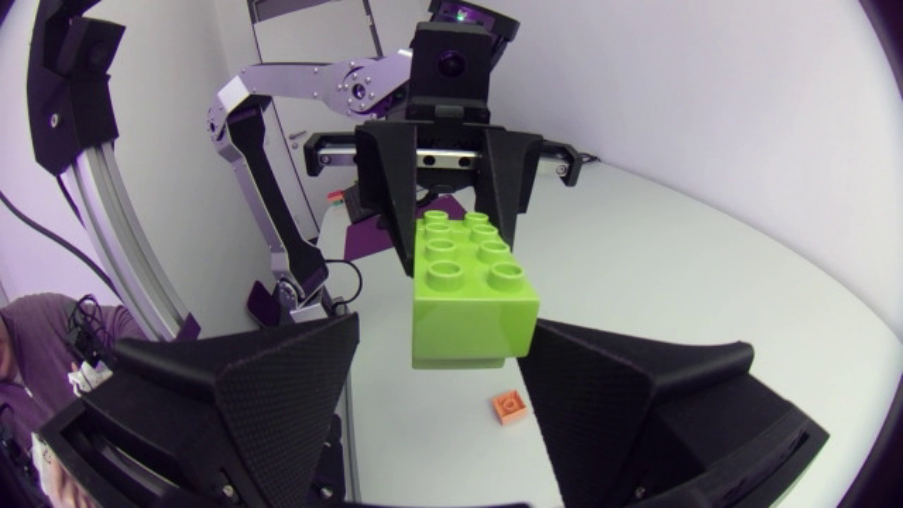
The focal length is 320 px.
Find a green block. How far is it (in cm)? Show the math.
Pixel: (474, 295)
Edge pixels: (415, 289), (533, 291)
Apparent size = √((533 − 415)² + (291 − 289)²) = 118 px
Real size ≈ 3.0 cm
Depth = focal length × real size ÷ apparent size = 320 × 3.0 ÷ 118 = 8.1 cm
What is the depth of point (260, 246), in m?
2.083
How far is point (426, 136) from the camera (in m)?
0.172
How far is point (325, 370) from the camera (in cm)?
8.5
